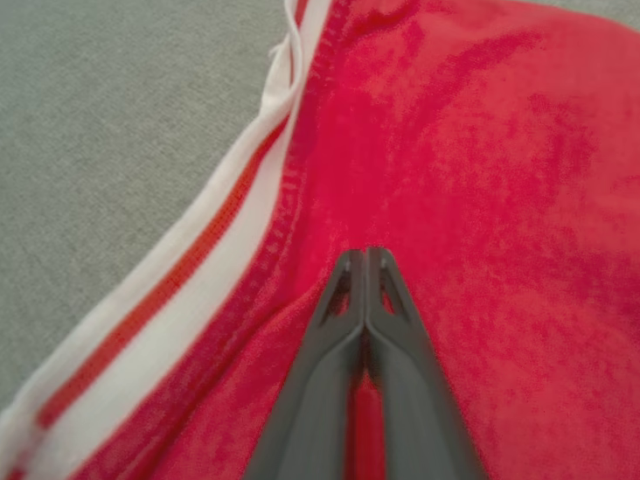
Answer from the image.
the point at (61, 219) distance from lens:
16.1 cm.
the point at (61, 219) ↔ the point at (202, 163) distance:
5.6 cm.
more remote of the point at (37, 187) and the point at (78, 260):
The point at (37, 187).
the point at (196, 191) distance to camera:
15.0 cm.
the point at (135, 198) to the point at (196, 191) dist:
2.4 cm.
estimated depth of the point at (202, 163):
15.6 cm.
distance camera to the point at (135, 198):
15.6 cm.
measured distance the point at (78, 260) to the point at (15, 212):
4.7 cm.
